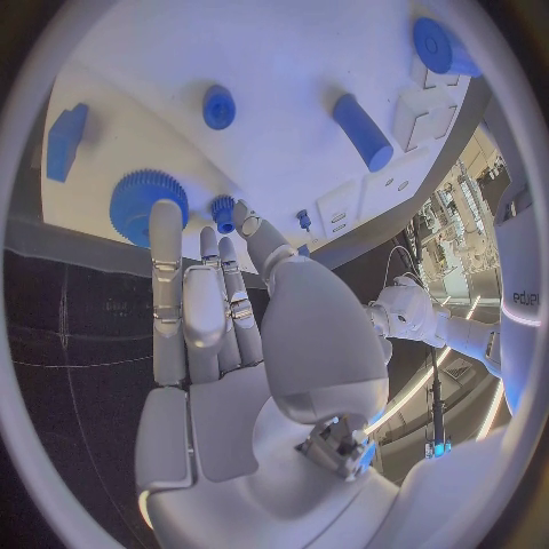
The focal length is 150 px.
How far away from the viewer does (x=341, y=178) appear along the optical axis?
5.81 inches

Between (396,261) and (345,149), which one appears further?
(396,261)

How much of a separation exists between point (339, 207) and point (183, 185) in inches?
7.16

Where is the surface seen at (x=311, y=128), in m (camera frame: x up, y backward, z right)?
(0.073, -0.078, 0.027)

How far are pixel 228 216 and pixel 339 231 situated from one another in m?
0.21

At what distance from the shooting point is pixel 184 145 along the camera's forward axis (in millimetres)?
73

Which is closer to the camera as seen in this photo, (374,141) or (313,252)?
(374,141)

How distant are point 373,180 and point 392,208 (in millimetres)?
175

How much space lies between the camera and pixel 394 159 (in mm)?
124

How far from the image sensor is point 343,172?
0.455ft

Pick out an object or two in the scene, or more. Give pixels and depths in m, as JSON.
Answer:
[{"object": "peg", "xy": [223, 211], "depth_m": 0.123}]

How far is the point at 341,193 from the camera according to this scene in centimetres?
16.5

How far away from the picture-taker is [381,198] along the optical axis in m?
0.20

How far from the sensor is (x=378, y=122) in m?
0.09

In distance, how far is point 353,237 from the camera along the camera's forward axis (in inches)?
13.69

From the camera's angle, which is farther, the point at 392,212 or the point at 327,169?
the point at 392,212

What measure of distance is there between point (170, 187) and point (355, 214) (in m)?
0.25

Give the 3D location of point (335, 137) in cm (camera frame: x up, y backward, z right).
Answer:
(7.8, -8.9, 4.8)
